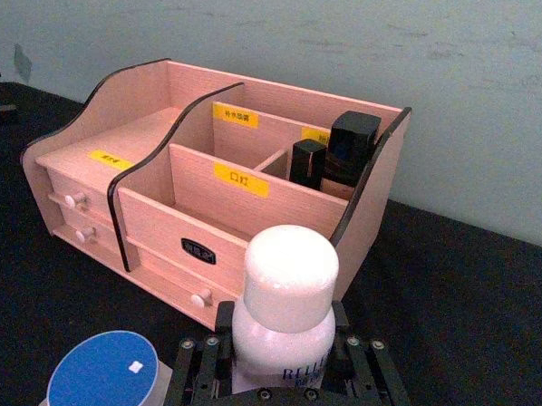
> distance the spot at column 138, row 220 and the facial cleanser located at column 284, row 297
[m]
0.186 meters
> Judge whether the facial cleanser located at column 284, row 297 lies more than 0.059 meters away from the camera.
Yes
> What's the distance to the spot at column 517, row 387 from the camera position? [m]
0.246 meters
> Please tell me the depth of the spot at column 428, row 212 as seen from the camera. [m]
0.417 meters
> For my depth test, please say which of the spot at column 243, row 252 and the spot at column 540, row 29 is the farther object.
The spot at column 540, row 29
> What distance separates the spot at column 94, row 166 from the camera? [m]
0.304 meters
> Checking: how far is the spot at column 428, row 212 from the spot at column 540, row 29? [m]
0.199 meters
